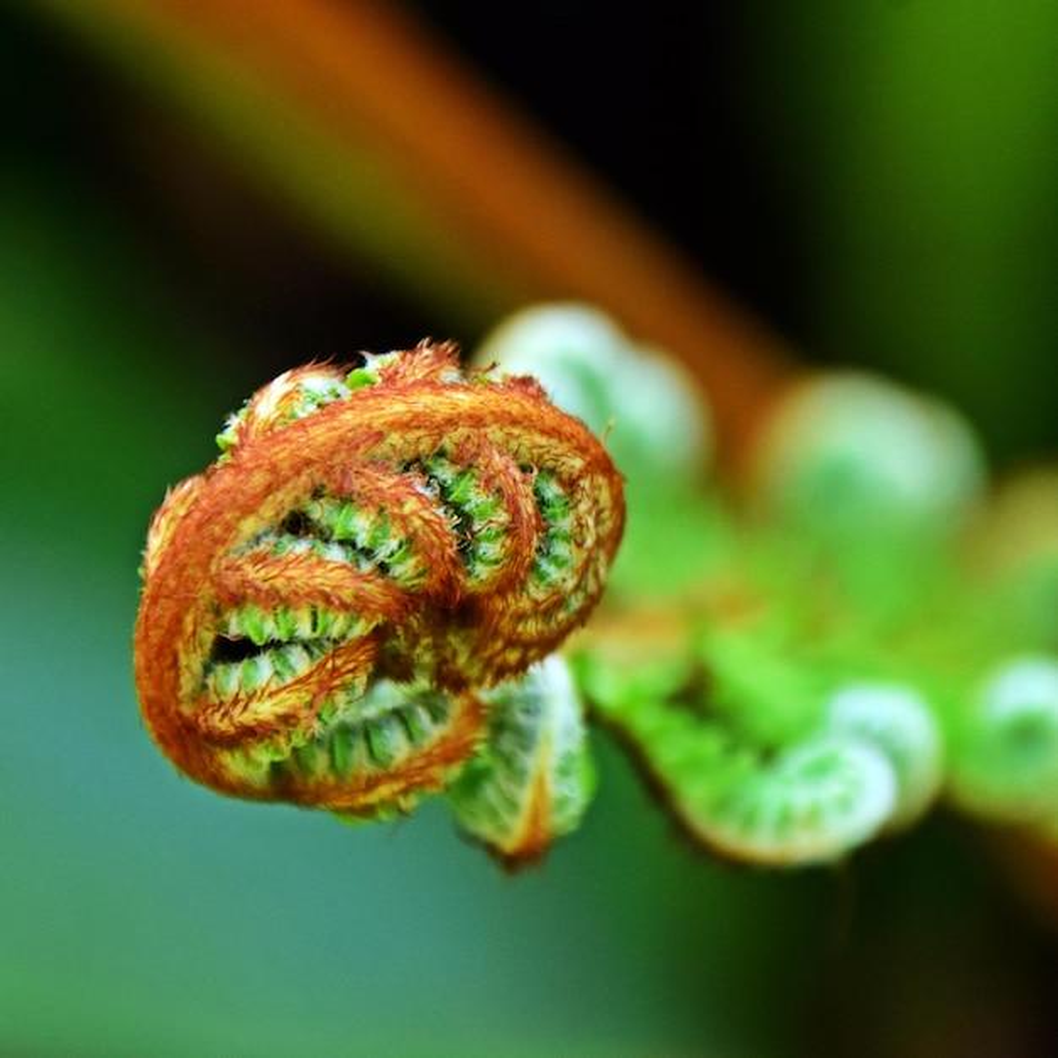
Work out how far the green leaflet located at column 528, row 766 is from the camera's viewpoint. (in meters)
0.115 m
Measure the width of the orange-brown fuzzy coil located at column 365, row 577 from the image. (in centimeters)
2.0 cm
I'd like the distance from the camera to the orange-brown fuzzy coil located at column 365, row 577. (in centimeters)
10.5 cm
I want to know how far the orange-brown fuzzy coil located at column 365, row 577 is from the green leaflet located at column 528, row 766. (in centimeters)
1.4 cm
